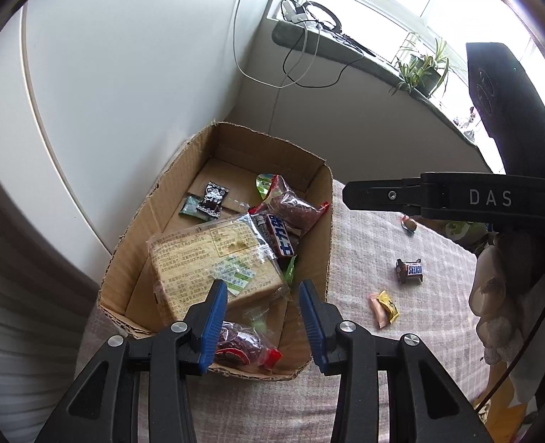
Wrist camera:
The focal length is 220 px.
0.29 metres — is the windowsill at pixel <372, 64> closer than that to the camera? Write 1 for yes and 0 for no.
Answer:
0
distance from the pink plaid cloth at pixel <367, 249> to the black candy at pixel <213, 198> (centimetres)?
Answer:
A string stretched from the pink plaid cloth at pixel <367, 249> to the black candy at pixel <213, 198> would measure 23.2 centimetres.
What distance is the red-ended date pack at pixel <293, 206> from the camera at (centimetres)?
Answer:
The red-ended date pack at pixel <293, 206> appears at a camera distance of 23.3 centimetres.
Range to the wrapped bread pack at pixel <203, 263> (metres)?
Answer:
The wrapped bread pack at pixel <203, 263> has a depth from the camera of 0.175 metres.
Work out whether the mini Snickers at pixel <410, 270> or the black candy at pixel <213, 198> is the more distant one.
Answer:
Depth comparison of the mini Snickers at pixel <410, 270> and the black candy at pixel <213, 198>: the farther is the mini Snickers.
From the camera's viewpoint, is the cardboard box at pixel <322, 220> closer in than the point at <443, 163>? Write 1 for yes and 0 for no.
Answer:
1
